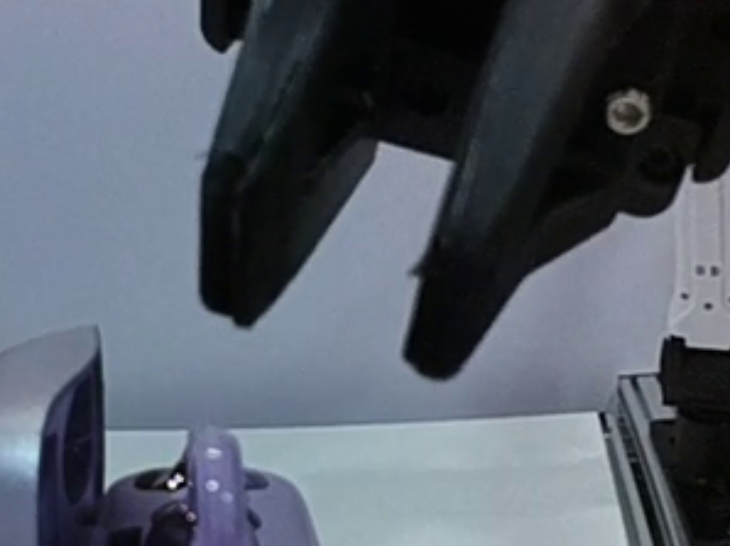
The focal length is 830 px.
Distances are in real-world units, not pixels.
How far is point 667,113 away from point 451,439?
2.235 ft

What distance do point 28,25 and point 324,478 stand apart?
56.7 centimetres

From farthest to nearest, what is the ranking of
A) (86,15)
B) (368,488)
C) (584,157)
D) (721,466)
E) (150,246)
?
(150,246) > (86,15) > (368,488) > (721,466) > (584,157)

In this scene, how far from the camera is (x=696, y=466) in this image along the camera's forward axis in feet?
2.062

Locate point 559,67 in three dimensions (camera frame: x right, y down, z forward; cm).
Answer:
(1.9, -1.9, 7.7)

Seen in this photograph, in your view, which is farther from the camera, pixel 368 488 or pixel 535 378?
pixel 535 378

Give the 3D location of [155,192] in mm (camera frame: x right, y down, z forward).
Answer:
(-221, -86, 862)

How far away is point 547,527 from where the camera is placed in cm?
62.4

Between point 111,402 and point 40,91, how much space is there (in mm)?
372

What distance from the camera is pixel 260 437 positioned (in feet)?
2.755

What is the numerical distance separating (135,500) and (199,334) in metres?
0.838

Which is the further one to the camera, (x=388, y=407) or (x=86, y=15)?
(x=388, y=407)

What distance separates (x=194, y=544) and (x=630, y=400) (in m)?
0.793

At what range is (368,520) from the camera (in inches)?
26.22

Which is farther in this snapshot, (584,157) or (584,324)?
(584,324)

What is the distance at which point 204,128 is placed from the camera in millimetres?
833

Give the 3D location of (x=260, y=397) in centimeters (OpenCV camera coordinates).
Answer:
(-11.5, 13.9, 91.7)

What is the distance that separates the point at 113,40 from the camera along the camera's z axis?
0.819 meters

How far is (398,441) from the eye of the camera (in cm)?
79.8

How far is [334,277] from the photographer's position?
0.864m

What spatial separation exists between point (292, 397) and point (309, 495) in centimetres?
20.6

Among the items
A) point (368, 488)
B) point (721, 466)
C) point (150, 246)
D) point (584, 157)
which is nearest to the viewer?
point (584, 157)

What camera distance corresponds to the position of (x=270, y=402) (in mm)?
916
